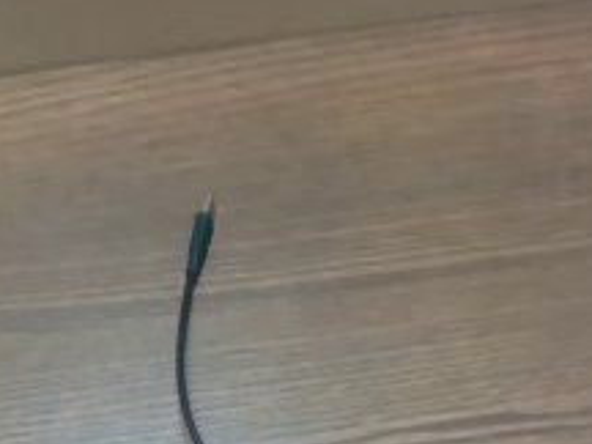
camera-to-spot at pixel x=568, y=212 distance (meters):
0.52
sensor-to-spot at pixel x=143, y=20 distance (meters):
0.52
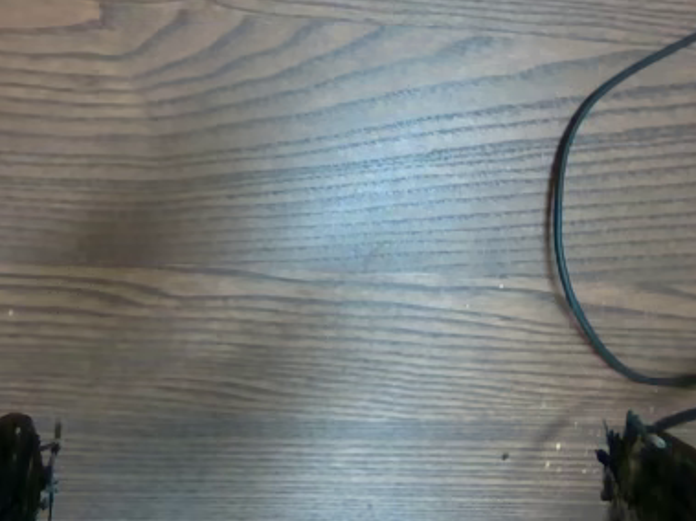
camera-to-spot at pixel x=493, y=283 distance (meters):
0.30
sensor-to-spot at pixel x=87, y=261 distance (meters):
0.27
